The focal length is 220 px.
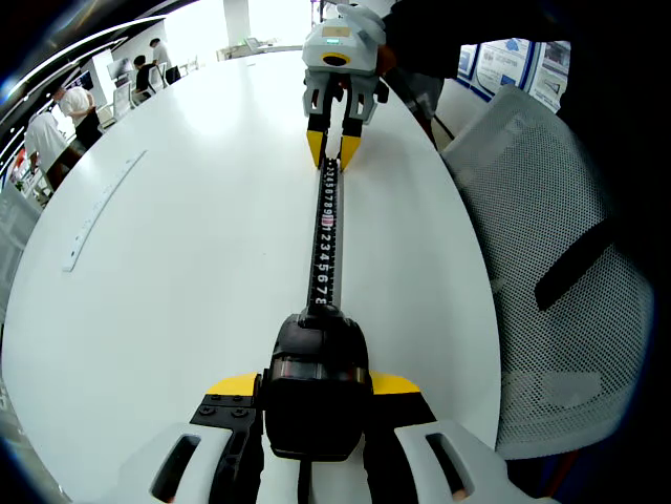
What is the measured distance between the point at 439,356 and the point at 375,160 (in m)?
0.252

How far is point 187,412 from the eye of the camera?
13.0 centimetres

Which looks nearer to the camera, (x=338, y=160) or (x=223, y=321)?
(x=223, y=321)

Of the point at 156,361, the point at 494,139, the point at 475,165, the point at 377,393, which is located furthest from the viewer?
the point at 475,165

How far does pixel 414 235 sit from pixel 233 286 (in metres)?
0.183

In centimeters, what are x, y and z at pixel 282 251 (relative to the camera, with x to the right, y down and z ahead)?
(-4.0, -1.3, 20.4)

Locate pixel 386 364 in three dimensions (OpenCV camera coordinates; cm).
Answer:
(4.8, 7.7, 15.7)

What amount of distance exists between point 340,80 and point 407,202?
0.587 feet

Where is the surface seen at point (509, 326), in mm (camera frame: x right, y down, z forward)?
(213, 70, 185)

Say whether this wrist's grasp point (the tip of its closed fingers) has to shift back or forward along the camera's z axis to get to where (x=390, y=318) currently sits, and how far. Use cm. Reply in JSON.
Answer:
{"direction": "forward", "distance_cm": 6.0}

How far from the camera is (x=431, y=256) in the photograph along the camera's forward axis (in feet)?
0.670

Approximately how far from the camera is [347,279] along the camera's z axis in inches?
7.52

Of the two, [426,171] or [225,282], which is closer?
[225,282]

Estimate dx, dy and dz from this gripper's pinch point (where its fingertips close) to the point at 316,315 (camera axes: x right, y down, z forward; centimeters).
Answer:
(-0.8, -3.6, -1.6)

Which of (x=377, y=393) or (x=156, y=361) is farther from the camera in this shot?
(x=156, y=361)

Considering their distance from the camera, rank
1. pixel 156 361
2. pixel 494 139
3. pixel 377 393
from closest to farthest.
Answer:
1. pixel 377 393
2. pixel 156 361
3. pixel 494 139

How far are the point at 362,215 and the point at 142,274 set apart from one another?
0.257 meters

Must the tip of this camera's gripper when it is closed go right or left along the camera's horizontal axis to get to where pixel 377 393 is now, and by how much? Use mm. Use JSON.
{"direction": "right", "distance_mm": 18}

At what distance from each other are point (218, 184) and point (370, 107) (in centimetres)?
21.1

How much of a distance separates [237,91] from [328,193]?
1.826ft

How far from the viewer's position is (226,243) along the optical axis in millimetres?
208

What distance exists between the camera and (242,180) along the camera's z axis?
254 mm

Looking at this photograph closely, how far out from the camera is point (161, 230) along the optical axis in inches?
8.59

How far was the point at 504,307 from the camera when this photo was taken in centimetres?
19.9

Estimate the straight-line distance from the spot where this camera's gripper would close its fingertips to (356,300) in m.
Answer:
0.076

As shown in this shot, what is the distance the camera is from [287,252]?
0.203 m

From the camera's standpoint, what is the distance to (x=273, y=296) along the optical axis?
183 millimetres
